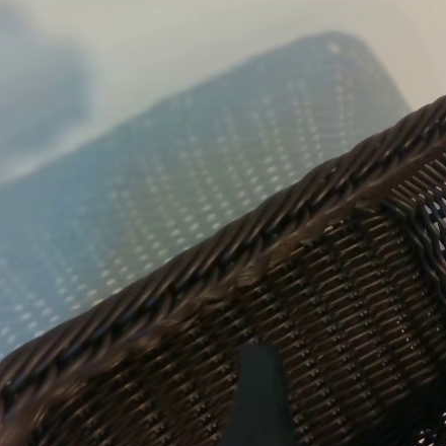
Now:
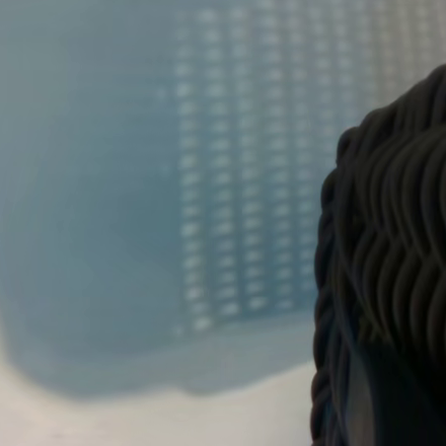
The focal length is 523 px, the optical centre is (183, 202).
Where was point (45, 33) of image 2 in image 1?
out of view
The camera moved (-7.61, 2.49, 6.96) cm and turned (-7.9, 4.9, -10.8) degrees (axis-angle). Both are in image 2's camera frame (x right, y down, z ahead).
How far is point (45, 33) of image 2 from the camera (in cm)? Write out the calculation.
In image 1: out of view, so can't triangulate
Estimated depth: about 19.8 cm
